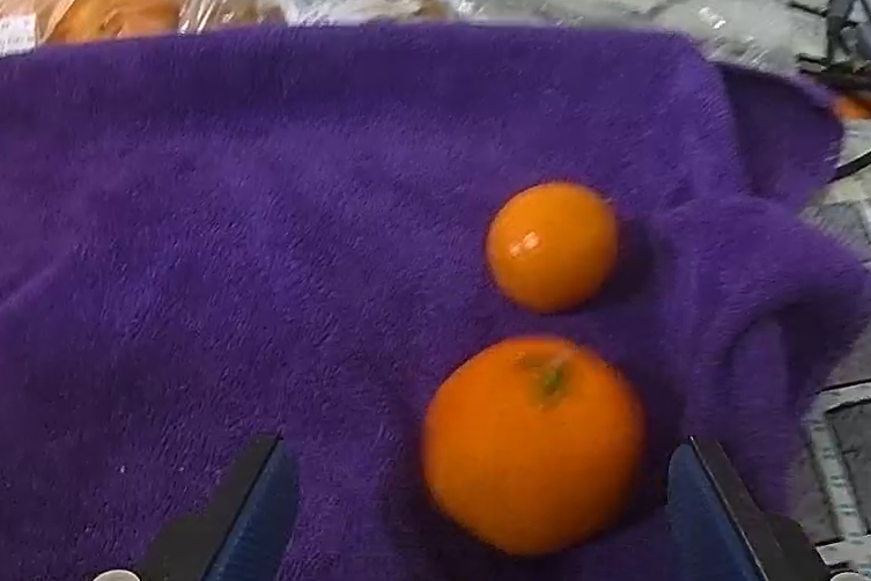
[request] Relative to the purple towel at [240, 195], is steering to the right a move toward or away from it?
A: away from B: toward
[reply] A
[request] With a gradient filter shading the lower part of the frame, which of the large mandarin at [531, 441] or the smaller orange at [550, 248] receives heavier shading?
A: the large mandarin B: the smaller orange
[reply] A
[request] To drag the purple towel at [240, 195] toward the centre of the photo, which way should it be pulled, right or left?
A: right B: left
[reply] A
